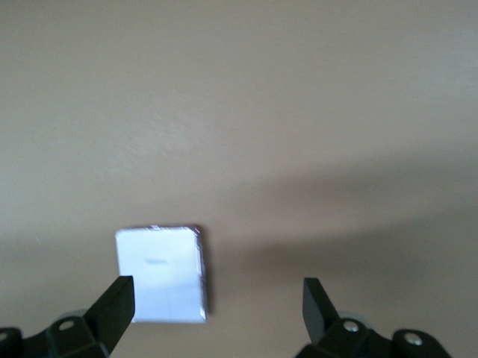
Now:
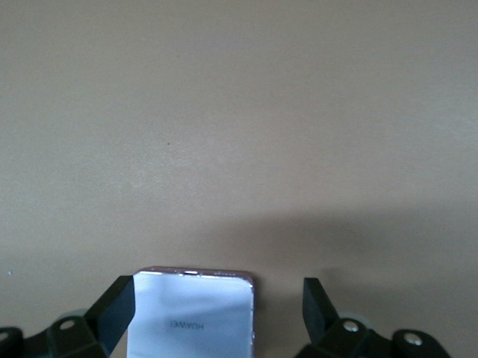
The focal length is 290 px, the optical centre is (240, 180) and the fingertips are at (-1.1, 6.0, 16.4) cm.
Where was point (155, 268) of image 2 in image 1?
[133, 227]
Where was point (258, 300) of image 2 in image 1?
[206, 245]
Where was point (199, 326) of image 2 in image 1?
[165, 263]
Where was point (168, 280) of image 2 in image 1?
[141, 236]
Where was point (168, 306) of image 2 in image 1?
[143, 252]
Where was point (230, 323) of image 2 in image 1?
[184, 263]
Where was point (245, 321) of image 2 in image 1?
[194, 262]
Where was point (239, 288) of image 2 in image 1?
[187, 236]
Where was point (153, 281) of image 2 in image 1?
[132, 237]
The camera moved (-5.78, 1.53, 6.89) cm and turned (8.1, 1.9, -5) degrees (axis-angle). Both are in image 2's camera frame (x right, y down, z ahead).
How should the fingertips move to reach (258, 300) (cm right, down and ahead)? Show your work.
In image 1: (206, 245)
Lens distortion: small
Corrected for the turn = (206, 245) rotated by (-8.1, -1.9, 5) degrees = (187, 286)
Disparity in x = 187 - 258 = -71 px
Pixels from centre = 187 - 240 = -53 px
Depth = (focal length * move right - pixels from centre * move ahead) / disparity = (290 * (-5.78) - (-53) * 6.89) / (-71) = (-1676.2 - (-365.17)) / (-71) = -1311.03 / (-71) = 18.5 cm
Right of the camera = (x - centre x) * depth / focal length = (258 - 240) * 18.5 / 290 = 1.1 cm
Down from the camera = (y - centre y) * depth / focal length = (300 - 180) * 18.5 / 290 = 7.7 cm
Offset = (right, down, depth) - fingertips = (1.1, 7.7, 18.5) - (-1.1, 6.0, 16.4) = (2.2, 1.7, 2.1) cm
Between the fingers? no
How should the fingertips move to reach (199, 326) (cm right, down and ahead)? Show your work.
In image 1: (165, 263)
Lens distortion: small
Corrected for the turn = (165, 263) rotated by (-8.1, -1.9, 5) degrees = (141, 303)
Disparity in x = 141 - 199 = -58 px
Pixels from centre = 141 - 240 = -99 px
Depth = (focal length * move right - pixels from centre * move ahead) / disparity = (290 * (-5.78) - (-99) * 6.89) / (-58) = (-1676.2 - (-682.11)) / (-58) = -994.09 / (-58) = 17.1 cm
Right of the camera ≈ -2.5 cm
Down from the camera ≈ 8.7 cm
Offset = (right, down, depth) - fingertips = (-2.5, 8.7, 17.1) - (-1.1, 6.0, 16.4) = (-1.4, 2.7, 0.7) cm
Between the fingers? no
